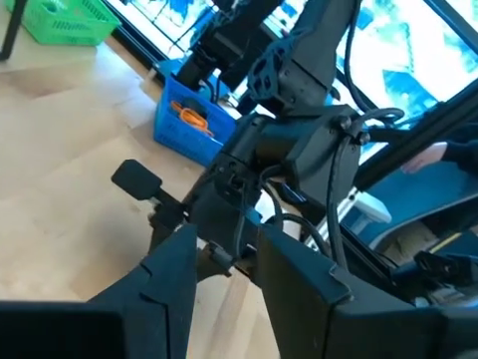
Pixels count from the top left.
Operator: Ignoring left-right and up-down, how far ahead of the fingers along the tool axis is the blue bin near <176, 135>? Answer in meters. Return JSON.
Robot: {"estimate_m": 0.376}
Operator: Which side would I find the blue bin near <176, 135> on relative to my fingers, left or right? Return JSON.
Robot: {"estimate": "left"}
